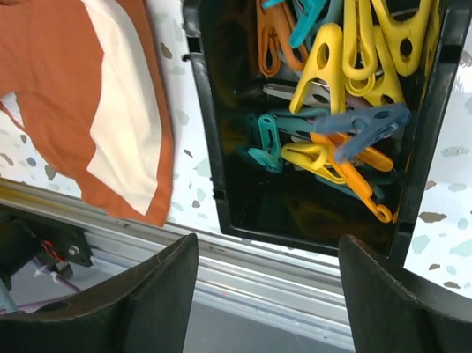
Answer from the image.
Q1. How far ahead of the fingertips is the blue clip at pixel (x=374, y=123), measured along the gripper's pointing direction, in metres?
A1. 0.087 metres in the pointing direction.

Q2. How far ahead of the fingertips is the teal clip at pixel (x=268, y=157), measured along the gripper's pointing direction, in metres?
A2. 0.097 metres in the pointing direction.

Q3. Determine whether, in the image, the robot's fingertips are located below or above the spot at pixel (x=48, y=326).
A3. In the image, the robot's fingertips are above the spot at pixel (x=48, y=326).

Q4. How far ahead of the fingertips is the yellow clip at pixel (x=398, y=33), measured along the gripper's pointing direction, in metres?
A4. 0.108 metres in the pointing direction.

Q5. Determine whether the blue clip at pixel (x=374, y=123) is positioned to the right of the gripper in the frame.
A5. yes

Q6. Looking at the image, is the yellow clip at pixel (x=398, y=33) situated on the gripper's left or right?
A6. The answer is right.

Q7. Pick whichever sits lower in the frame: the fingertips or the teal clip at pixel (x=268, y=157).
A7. The fingertips are lower in the frame.

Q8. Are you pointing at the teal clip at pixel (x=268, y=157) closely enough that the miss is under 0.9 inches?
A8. no

